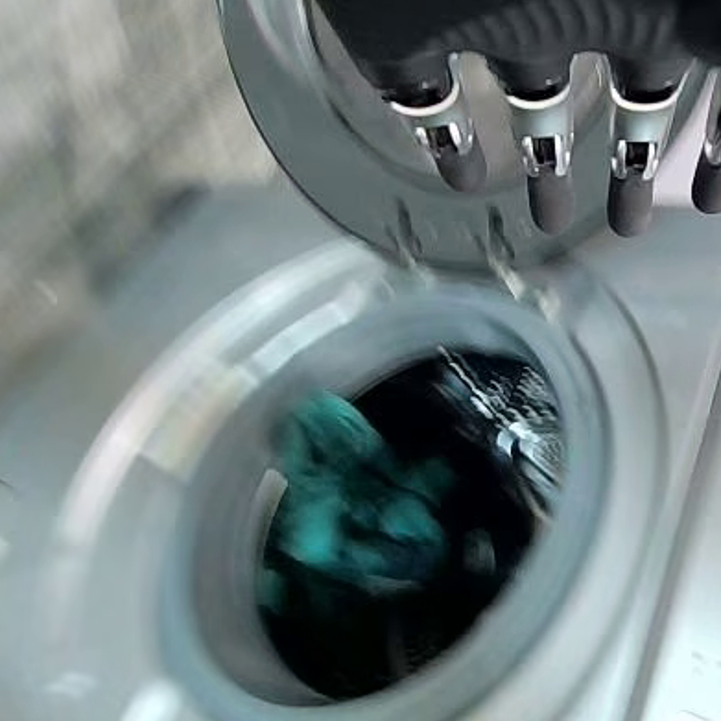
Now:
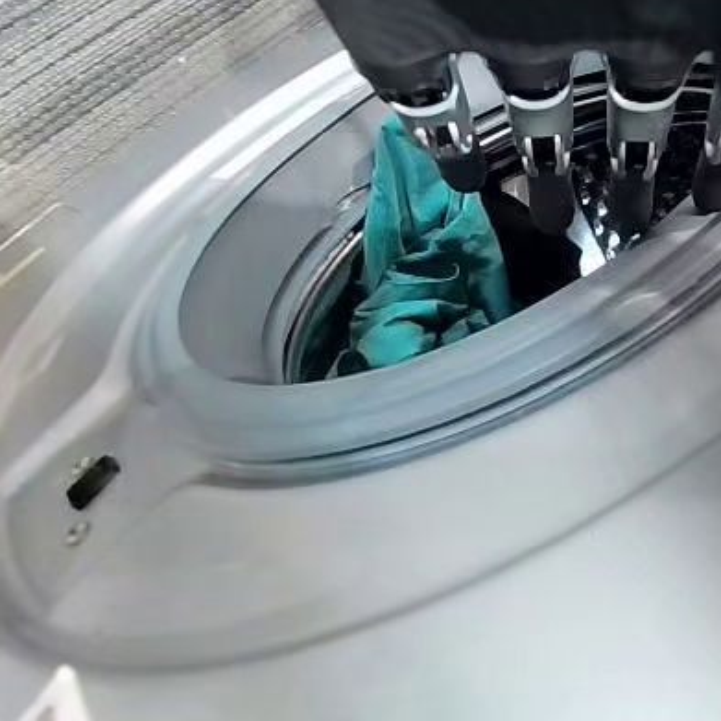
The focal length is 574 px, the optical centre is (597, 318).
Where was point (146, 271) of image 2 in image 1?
[107, 587]
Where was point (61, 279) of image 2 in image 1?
[25, 597]
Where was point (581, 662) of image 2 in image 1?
out of view
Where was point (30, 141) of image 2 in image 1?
out of view
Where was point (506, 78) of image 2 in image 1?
on the gripper
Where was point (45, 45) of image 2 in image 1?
out of view
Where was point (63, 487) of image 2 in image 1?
out of view
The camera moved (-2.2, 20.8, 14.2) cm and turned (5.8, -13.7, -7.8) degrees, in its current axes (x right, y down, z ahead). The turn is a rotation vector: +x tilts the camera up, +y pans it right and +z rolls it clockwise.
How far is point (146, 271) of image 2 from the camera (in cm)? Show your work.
Same point in image 1: (107, 587)
Lens distortion: small
Corrected for the turn = (107, 587) rotated by (-5.8, 13.7, 7.8) degrees = (262, 558)
Parallax in y = 558 - 271 = 287 px
Pixels from centre = 558 - 318 = 240 px
Depth = (focal length * move down - pixels from centre * move ahead) / parallax = (574 * 20.8 - 240 * 14.2) / 287 = (11939.2 - 3408) / 287 = 8531.2 / 287 = 29.7 cm
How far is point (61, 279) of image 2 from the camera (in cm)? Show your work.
Same point in image 1: (25, 597)
Lens distortion: small
Corrected for the turn = (25, 597) rotated by (-5.8, 13.7, 7.8) degrees = (203, 551)
Parallax in y = 551 - 279 = 272 px
Pixels from centre = 551 - 318 = 233 px
Depth = (focal length * move down - pixels from centre * move ahead) / parallax = (574 * 20.8 - 233 * 14.2) / 272 = (11939.2 - 3308.6) / 272 = 8630.6 / 272 = 31.7 cm
